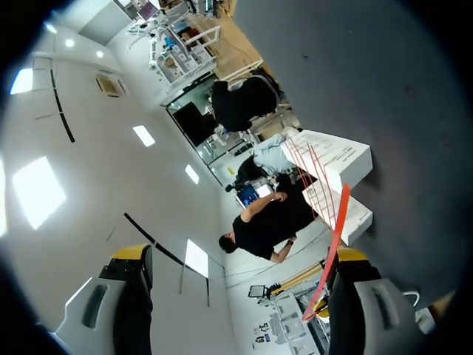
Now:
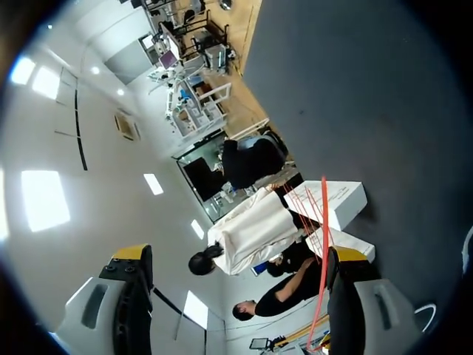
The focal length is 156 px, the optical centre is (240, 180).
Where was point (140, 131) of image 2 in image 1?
[125, 86]
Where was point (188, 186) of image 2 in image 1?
[179, 131]
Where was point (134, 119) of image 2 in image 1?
[117, 76]
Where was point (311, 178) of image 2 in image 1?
[311, 127]
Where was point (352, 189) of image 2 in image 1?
[359, 153]
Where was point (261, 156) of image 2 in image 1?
[253, 96]
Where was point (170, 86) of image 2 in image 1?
[152, 36]
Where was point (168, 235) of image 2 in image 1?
[163, 185]
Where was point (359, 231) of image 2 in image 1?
[360, 193]
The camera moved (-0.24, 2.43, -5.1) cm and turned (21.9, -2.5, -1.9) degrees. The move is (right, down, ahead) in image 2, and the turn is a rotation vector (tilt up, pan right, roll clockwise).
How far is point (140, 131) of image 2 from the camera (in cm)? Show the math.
Same point in image 1: (125, 86)
Lens distortion: too large to triangulate
Estimated depth ≈ 388.5 cm
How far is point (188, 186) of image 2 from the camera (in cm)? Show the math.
Same point in image 1: (179, 131)
Lens distortion: too large to triangulate
Estimated depth ≈ 574.4 cm
